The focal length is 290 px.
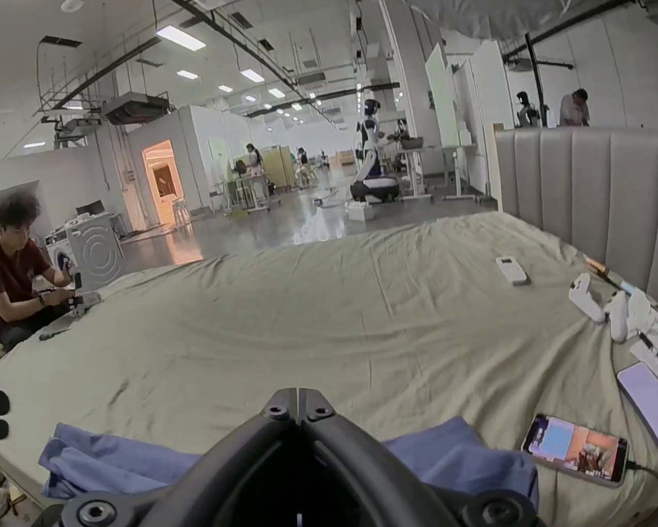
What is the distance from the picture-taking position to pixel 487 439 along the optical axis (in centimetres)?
29.0

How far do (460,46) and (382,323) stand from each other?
713.0cm

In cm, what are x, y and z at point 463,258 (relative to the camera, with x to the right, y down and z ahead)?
(38.4, -1.4, 78.9)

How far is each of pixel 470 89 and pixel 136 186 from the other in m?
7.979

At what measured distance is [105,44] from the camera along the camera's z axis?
164.39 inches

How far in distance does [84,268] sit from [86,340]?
6.844 ft

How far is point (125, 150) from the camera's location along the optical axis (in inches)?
250.26

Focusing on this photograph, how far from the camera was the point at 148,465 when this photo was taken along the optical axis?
0.293 metres

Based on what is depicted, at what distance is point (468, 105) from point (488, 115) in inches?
28.85

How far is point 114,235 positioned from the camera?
2.501 m

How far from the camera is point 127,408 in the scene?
0.413 meters

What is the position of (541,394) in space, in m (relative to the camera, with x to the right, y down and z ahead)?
(0.307, 0.182, 0.323)

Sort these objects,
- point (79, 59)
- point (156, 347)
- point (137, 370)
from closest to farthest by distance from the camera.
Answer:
point (137, 370) < point (156, 347) < point (79, 59)

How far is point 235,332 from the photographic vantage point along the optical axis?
2.090 feet

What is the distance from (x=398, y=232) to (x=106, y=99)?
27.492ft

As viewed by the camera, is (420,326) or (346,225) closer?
(420,326)

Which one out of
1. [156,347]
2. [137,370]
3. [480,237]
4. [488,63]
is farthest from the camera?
[488,63]

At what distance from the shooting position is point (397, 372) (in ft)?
1.455

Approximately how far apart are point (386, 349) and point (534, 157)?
82.4cm

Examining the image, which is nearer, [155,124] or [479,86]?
[479,86]

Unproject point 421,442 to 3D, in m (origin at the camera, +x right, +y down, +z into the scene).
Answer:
(0.117, 0.214, 0.304)

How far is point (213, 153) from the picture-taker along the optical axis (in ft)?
22.941

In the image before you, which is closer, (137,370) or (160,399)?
(160,399)
